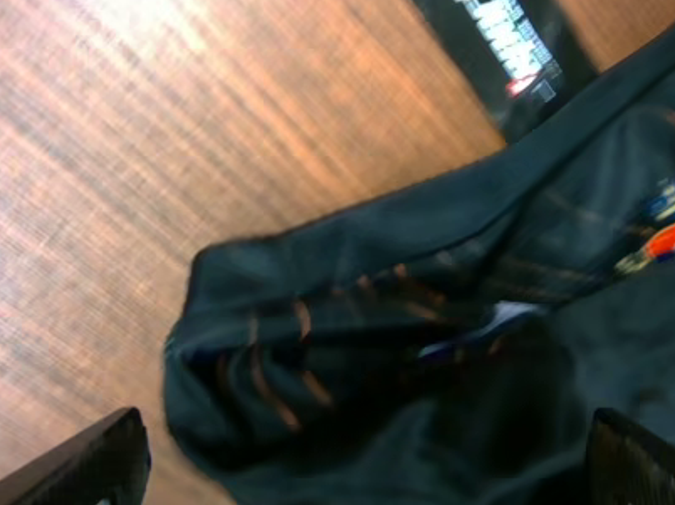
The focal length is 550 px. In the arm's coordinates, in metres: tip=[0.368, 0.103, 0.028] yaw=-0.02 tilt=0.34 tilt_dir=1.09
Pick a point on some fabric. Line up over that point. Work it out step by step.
Fabric: at (407, 343)
Spot straight below the gripper: (342, 356)
Offset right in the image ≈ 0.016 m
Offset up in the image ≈ 0.003 m
Image right, in the arm's axes = (cos(yaw), sin(yaw)) = (cos(-0.02), sin(-0.02)) = (1.000, -0.020)
Image up, in the arm's axes = (-sin(yaw), cos(yaw)) = (0.020, 1.000)
Move = offset right × image right + offset up × image up = 0.016 × (1.000, -0.020) + 0.003 × (0.020, 1.000) = (0.016, 0.003) m
Target = tip + move = (0.368, 0.103) + (0.016, 0.003) = (0.384, 0.106) m
Length of the move = √(0.016² + 0.003²) = 0.016 m
Lined up to begin with (within 0.02 m)? 0.016 < 0.02, so yes
